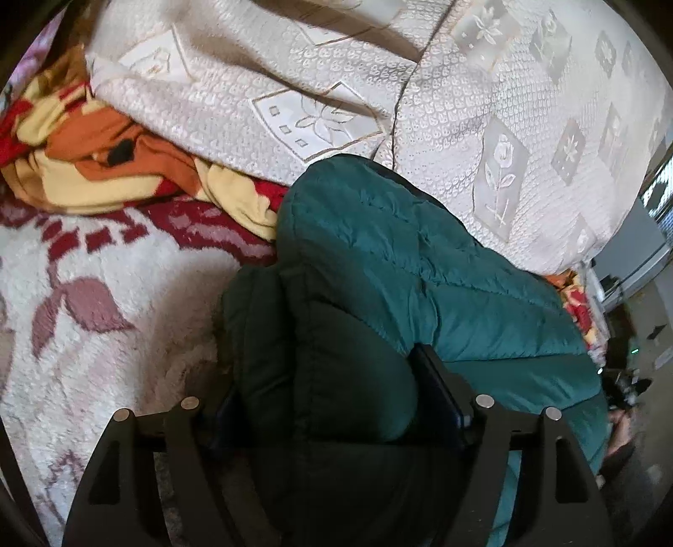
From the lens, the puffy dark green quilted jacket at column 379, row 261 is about 11.7 cm away.
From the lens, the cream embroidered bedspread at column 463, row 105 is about 23.5 cm away.
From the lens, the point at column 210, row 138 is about 15.0 cm away.
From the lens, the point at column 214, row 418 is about 6.5 cm away.
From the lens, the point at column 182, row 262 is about 13.3 cm away.
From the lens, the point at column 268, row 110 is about 18.6 cm away.
